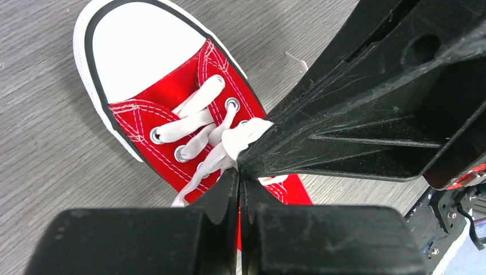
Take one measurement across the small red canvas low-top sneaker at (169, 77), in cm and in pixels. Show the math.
True size ≈ 8.1 cm
Edge pixels: (109, 130), (216, 37)
Apparent size = √((216 − 109)² + (130 − 37)²) = 142 px
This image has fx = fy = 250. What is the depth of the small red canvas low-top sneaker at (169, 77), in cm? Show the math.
Distance from the camera = focal length × true size / apparent size = 250 × 8.1 / 142 = 14.3 cm
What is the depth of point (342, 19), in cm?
23.2
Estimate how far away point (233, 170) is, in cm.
12.4
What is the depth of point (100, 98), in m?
0.124
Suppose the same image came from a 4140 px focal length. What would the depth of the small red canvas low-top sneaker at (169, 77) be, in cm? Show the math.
Distance from the camera = focal length × true size / apparent size = 4140 × 8.1 / 142 = 236.2 cm
